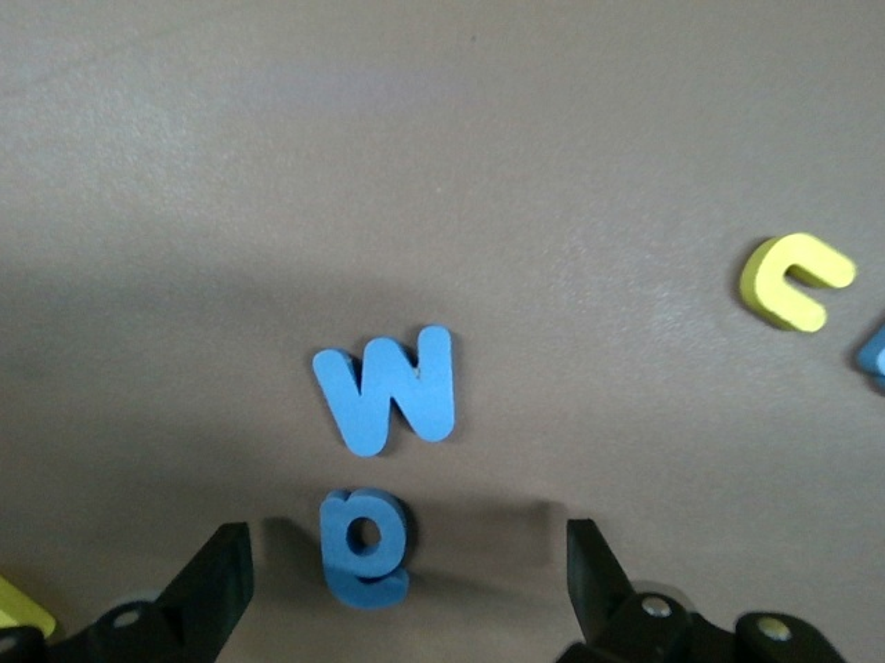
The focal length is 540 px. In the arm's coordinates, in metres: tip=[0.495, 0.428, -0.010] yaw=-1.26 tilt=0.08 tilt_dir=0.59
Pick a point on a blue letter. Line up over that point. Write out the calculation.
Blue letter: pixel (422, 390)
Going straight down, the gripper lands at: (410, 528)
Offset right in the picture ≈ 0.006 m
Offset up in the picture ≈ 0.044 m
Picture right, in the arm's axes = (cos(yaw), sin(yaw)) = (cos(-1.26), sin(-1.26)) = (0.306, -0.952)
Picture up, in the arm's axes = (-sin(yaw), cos(yaw)) = (0.952, 0.306)
Move = offset right × picture right + offset up × picture up = 0.006 × (0.306, -0.952) + 0.044 × (0.952, 0.306) = (0.044, 0.008) m
Goal = tip + move = (0.495, 0.428) + (0.044, 0.008) = (0.539, 0.436) m
Distance to move = √(0.044² + 0.008²) = 0.045 m
Lined up before moving (within 0.02 m)? 0.045 ≥ 0.02, so no
